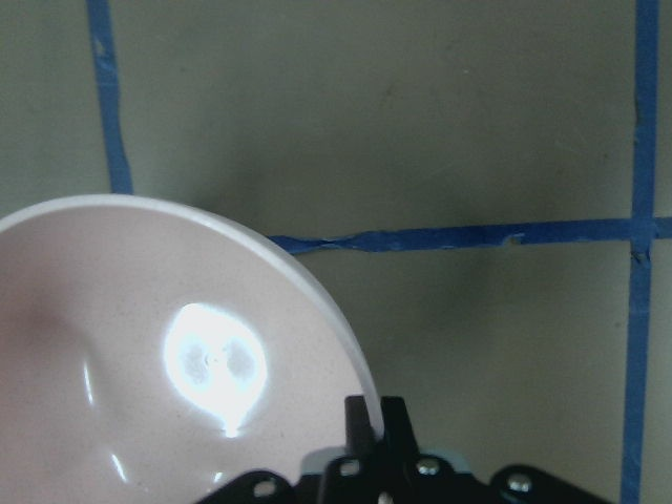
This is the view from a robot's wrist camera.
[request] Which sits closer to the camera, the spot at column 305, row 207 or the spot at column 307, row 366, in this frame?
[reply] spot at column 307, row 366
[request] Which sits closer to the camera, the spot at column 642, row 432 or the spot at column 41, row 275, in this frame?
[reply] spot at column 41, row 275
[request] Which sits closer to the camera, the spot at column 70, row 253 or the spot at column 244, row 119, in this frame?
[reply] spot at column 70, row 253
[request] what depth is the spot at column 137, row 417 at
Use centimetres. Digits only.
[reply] 20.3
[request] How far apart are the spot at column 305, row 207 and the spot at column 307, row 366 in real space, point to point? Use centimetres. Digits only.
[reply] 7.1
[request] Determine the distance from the spot at column 70, row 253 to the spot at column 41, row 275. Use centimetres. Digits only.
[reply] 1.4
[request] Find the real distance, not the image one, between the spot at column 137, row 417 and the spot at column 642, row 432. Use centimetres. Digits only.
[reply] 23.3
